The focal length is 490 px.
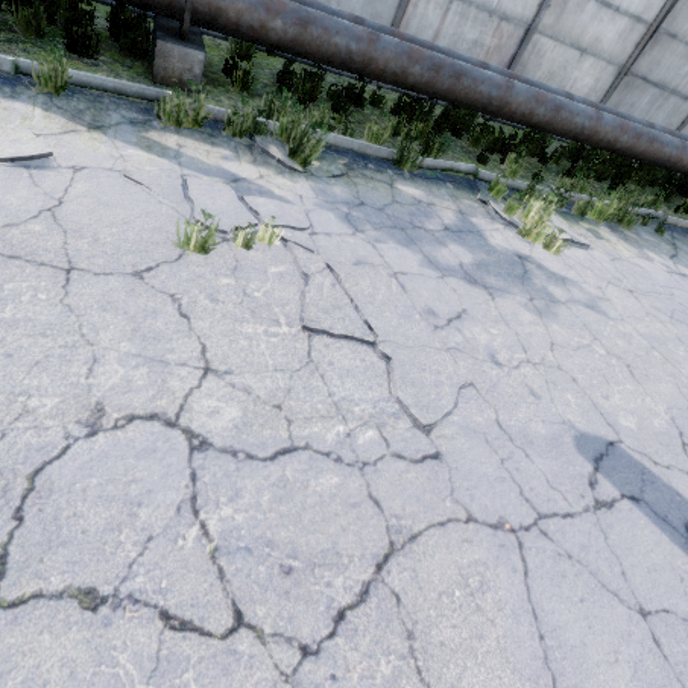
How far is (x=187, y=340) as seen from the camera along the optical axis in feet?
9.80

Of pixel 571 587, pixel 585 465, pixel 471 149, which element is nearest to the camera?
pixel 571 587

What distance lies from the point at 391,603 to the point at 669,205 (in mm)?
11572

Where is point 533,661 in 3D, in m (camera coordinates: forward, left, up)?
(2.38, -0.87, -1.44)

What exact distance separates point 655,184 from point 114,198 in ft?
39.8

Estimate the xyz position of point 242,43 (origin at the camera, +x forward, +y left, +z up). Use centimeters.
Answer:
(749, 166, 491)

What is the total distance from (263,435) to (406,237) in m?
3.04

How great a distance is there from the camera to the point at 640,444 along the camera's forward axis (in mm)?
3876

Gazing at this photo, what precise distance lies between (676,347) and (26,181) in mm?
6421

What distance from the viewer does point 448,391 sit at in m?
3.46

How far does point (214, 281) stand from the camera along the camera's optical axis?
347 cm

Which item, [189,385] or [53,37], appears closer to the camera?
[189,385]

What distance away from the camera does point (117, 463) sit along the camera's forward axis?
231 cm

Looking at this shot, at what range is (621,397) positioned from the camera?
4270 mm

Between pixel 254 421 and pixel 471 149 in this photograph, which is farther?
pixel 471 149

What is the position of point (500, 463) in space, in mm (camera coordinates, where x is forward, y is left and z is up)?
(3195, -994, -748)

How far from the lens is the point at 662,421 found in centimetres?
422

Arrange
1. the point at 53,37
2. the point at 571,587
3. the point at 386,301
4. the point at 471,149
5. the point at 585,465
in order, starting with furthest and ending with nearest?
the point at 471,149 → the point at 53,37 → the point at 386,301 → the point at 585,465 → the point at 571,587

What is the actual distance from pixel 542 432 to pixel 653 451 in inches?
40.3

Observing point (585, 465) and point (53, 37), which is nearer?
point (585, 465)

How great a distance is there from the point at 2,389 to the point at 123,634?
129cm

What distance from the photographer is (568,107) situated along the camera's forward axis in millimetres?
7722

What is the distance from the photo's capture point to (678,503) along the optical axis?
353 centimetres
